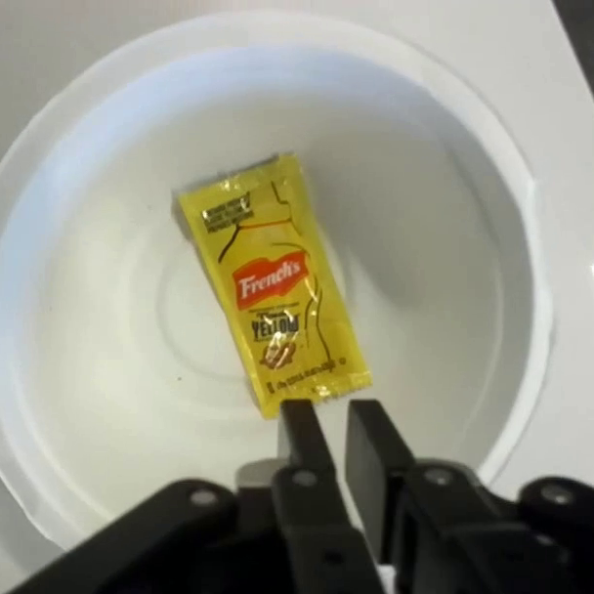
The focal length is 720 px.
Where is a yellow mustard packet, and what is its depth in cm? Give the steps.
Pixel: (246, 213)
Opposite edges: (235, 174), (324, 398)
Apparent size = √((324 - 235)² + (398 - 174)²) = 241 px
Real size ≈ 7.0 cm
Depth = focal length · real size / apparent size = 720 · 7.0 / 241 = 20.9 cm
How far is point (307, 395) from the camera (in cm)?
21.3
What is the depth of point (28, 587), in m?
0.098
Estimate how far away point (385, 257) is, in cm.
20.3
